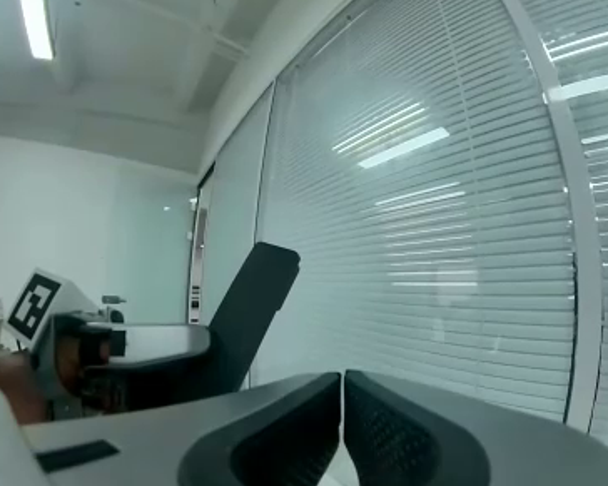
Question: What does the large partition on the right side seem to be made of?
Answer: It seems to be made of glass panels in a metal frame.

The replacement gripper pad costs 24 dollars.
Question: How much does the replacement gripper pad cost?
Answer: 24 dollars

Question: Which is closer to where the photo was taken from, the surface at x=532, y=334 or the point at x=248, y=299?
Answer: the point at x=248, y=299

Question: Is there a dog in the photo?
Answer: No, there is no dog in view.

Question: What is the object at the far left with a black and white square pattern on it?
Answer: a printed square marker

